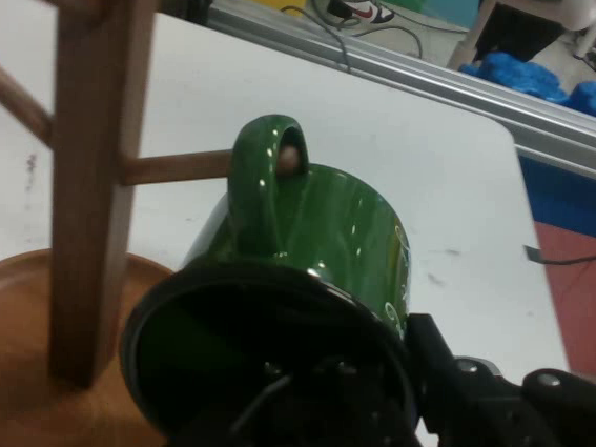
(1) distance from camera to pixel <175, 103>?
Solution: 53.6 centimeters
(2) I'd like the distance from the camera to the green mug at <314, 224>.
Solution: 16.1 centimeters
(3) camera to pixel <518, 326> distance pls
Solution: 44.5 centimeters
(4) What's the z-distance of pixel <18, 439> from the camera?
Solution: 28.0 centimeters
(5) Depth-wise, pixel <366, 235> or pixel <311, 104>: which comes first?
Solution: Pixel <366, 235>
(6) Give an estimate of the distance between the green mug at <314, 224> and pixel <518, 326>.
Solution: 32.9 centimeters
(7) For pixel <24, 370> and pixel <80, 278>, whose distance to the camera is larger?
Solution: Pixel <24, 370>
